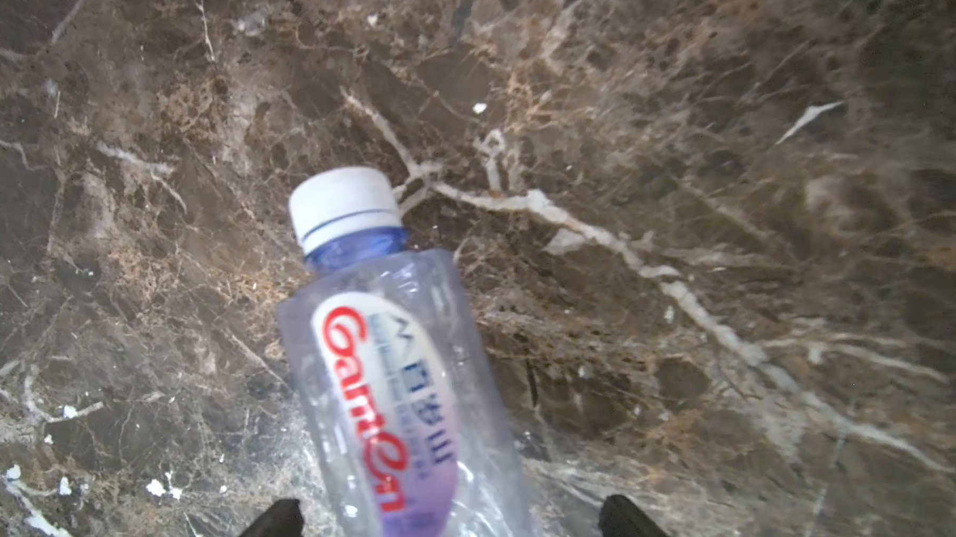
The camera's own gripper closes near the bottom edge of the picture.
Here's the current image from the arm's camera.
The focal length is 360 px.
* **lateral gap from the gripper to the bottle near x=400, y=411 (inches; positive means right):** -0.4
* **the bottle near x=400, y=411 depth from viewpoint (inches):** 3.3
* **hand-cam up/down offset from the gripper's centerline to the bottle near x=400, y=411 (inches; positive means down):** -1.2
